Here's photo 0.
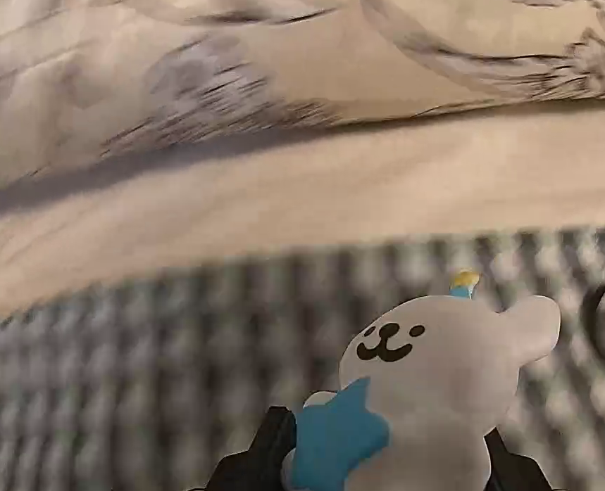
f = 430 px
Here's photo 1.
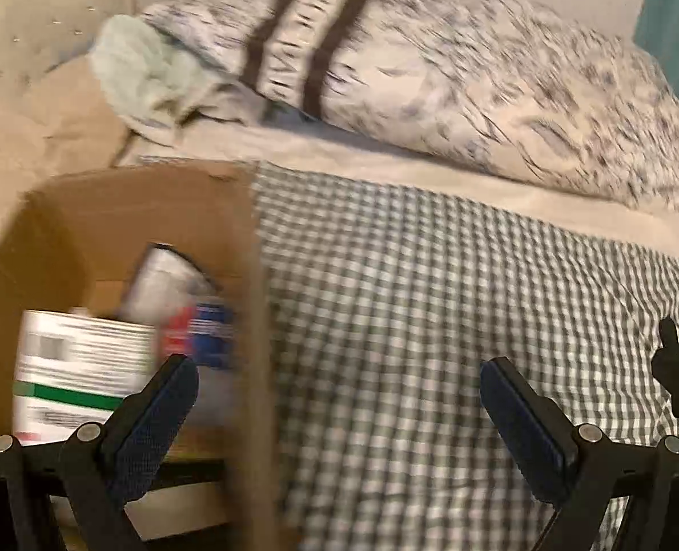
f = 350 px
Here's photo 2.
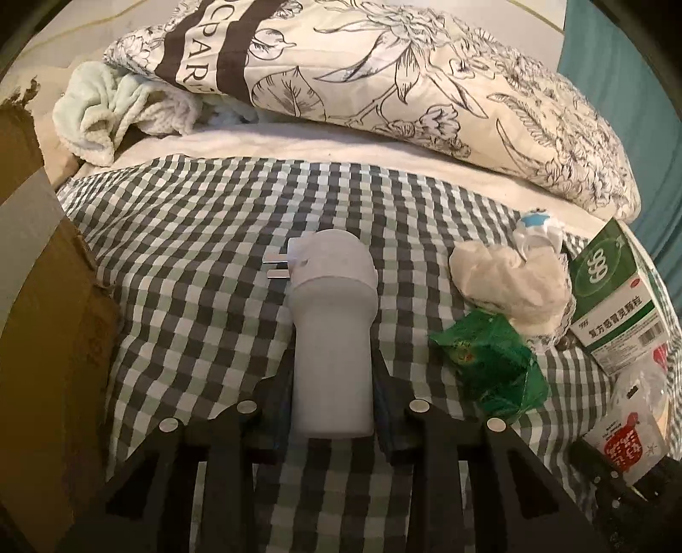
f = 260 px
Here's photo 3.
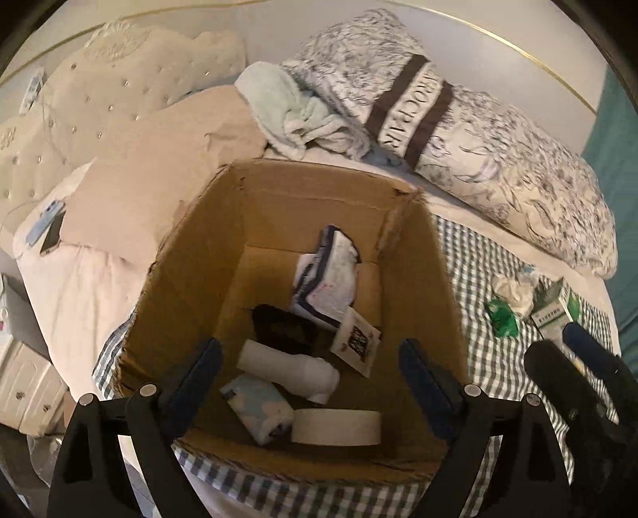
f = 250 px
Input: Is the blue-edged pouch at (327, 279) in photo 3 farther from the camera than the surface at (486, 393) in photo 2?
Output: yes
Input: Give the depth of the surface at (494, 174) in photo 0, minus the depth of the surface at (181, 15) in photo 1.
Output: -21.6 centimetres
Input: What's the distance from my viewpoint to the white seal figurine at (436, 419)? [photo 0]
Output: 8.4 centimetres
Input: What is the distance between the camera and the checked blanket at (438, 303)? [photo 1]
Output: 36.7 centimetres
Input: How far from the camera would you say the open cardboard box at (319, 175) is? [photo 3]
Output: 25.6 centimetres
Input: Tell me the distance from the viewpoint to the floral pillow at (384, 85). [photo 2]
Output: 20.1 centimetres
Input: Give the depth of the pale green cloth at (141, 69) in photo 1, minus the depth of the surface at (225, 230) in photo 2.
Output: 27.8 centimetres
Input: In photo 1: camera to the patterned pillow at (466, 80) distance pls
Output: 41.1 centimetres
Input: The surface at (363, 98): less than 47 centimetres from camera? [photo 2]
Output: yes
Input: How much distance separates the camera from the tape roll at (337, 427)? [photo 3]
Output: 16.4 centimetres
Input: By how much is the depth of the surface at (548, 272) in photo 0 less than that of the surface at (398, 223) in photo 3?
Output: 13.2 centimetres
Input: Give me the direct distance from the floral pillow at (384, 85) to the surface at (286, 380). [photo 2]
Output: 27.3 centimetres
